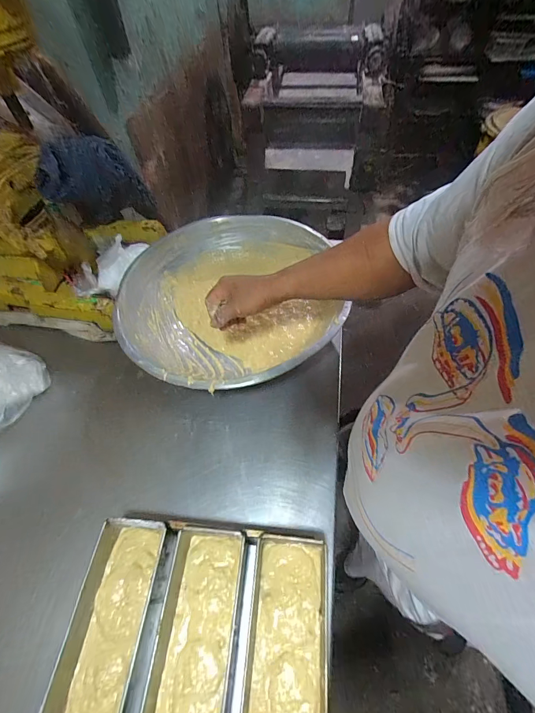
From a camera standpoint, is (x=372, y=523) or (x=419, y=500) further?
(x=372, y=523)

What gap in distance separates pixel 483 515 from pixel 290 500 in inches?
15.51

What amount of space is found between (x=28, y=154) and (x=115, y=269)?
284 millimetres

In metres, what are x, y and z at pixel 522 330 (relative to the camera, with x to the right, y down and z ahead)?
(0.150, -0.015, 0.190)

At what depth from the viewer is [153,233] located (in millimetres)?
935

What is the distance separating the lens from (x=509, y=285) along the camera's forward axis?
200mm

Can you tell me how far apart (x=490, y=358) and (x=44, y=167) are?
0.966m

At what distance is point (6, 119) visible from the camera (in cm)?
66.0

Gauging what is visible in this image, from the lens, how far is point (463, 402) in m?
0.232

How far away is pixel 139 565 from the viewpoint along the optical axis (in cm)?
46.9

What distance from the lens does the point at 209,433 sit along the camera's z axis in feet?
2.035

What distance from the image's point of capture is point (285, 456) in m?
0.595

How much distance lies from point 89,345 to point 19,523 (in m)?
0.389

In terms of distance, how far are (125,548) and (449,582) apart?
1.461 feet

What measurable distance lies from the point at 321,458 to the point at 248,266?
0.526 metres

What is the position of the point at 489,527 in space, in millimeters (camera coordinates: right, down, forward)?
(130, 101, 190)

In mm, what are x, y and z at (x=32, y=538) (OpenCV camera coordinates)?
(-430, 334, 589)

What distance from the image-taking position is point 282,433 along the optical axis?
2.057 feet

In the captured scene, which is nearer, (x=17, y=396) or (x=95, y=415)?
(x=17, y=396)

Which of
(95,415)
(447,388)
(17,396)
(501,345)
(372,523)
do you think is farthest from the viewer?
(95,415)

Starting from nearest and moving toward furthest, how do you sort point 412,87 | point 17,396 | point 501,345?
point 501,345 → point 412,87 → point 17,396

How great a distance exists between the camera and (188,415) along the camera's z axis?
64.4 cm

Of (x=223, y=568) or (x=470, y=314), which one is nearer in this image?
(x=470, y=314)
